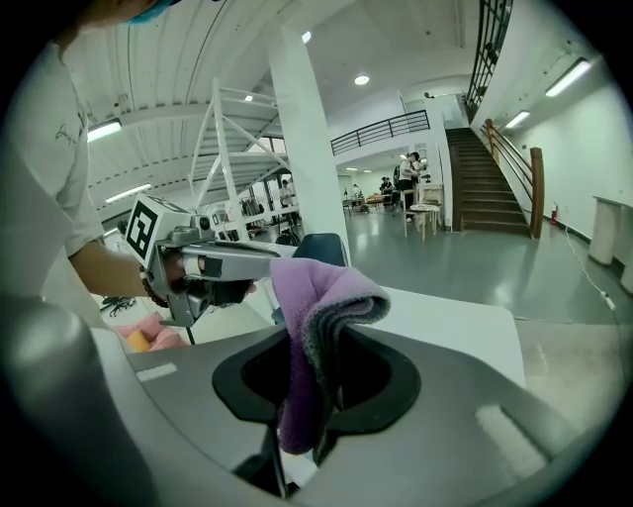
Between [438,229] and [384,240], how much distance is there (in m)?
0.961

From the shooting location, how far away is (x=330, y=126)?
211.18 inches

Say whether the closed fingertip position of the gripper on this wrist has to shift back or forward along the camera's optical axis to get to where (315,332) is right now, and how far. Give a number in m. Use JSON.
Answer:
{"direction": "back", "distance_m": 0.024}

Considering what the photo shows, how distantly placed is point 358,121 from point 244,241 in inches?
269.36

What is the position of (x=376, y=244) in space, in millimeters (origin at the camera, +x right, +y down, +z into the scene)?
(878, -88, 2173)

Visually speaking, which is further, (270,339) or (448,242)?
(448,242)

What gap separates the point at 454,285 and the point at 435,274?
0.220 meters

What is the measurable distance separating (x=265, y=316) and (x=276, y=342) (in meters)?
1.437

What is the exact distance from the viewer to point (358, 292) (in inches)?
3.25

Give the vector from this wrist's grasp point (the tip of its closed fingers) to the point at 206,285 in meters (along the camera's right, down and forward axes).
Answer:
(-0.148, -0.004, 0.068)

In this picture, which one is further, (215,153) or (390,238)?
(390,238)

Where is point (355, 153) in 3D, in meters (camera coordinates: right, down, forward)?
(1.538, -3.973, 5.468)

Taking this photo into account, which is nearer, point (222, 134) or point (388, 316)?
point (388, 316)

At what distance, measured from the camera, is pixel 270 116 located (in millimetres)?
992

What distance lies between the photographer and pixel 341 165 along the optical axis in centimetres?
599.6

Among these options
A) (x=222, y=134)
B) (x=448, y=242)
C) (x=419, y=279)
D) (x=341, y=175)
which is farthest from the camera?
(x=341, y=175)

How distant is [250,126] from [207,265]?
153.7 cm

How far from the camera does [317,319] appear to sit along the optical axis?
0.268 feet

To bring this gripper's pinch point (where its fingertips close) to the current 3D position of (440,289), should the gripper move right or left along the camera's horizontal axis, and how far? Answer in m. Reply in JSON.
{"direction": "right", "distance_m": 0.993}

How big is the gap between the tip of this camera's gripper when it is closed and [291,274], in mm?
37

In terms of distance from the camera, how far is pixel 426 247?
1670 millimetres

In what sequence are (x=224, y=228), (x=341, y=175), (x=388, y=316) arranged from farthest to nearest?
(x=341, y=175) > (x=224, y=228) > (x=388, y=316)

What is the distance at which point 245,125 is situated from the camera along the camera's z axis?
3.307ft

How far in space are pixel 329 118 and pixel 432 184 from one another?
571.9cm

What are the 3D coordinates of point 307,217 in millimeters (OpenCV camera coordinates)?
(-82, -236, 1065)

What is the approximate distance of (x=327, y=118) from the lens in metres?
5.208

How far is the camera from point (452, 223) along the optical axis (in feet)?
5.911
